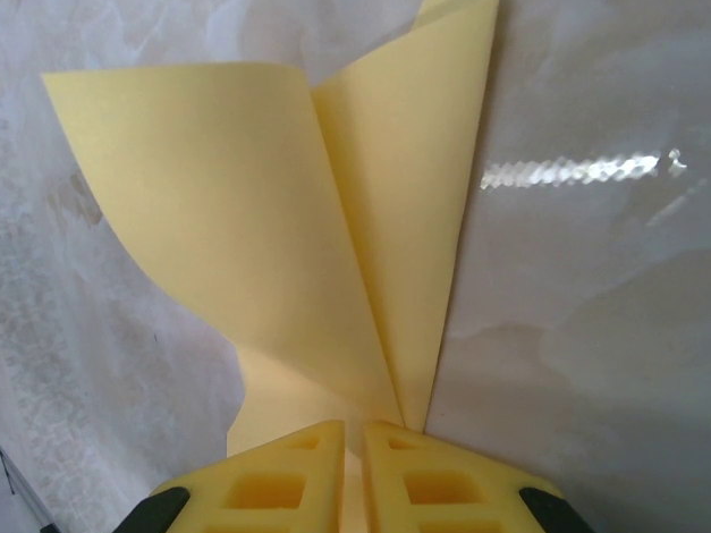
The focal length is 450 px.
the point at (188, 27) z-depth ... 10.1 cm
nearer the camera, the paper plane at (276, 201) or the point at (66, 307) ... the paper plane at (276, 201)
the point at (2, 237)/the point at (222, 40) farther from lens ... the point at (2, 237)
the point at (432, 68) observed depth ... 6.2 cm
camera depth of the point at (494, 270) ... 6.6 cm
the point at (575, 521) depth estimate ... 5.5 cm
